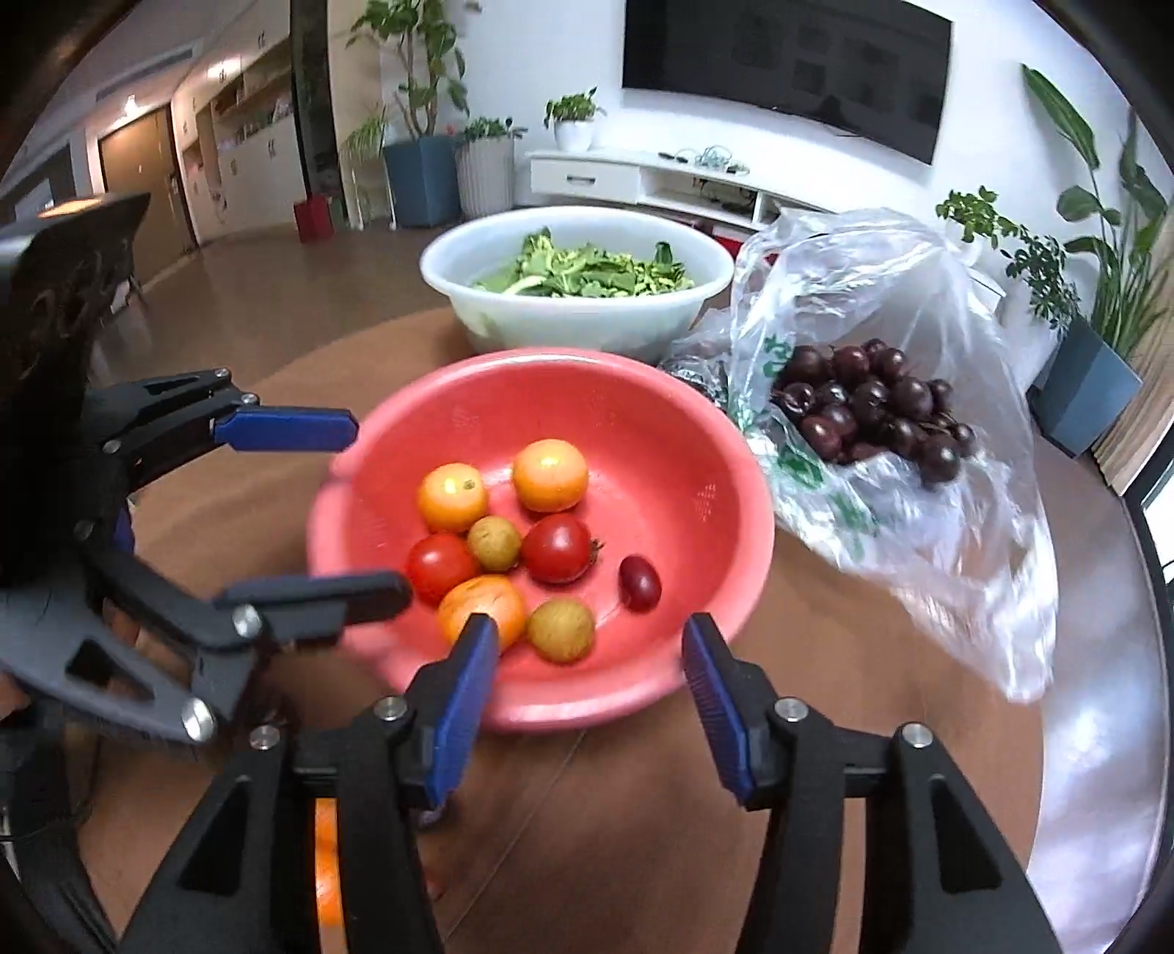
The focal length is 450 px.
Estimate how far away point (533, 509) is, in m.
0.226
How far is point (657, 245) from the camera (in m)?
0.355
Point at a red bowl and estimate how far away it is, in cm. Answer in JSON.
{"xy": [679, 492], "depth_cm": 22.6}
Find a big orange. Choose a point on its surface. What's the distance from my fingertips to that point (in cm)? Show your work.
Where the fingertips would meet: at (592, 633), depth ≈ 12.9 cm
Big orange: at (552, 475), depth ≈ 21.7 cm
Ahead = object depth − fingertip depth = 21.7 − 12.9 = 8.8 cm
Right of the fingertips ≈ -1.9 cm
Down from the fingertips ≈ -5.3 cm
Distance = √(ahead² + right² + down²) = √(8.8² + (-1.9)² + (-5.3)²) = 10.4 cm
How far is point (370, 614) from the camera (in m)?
0.111
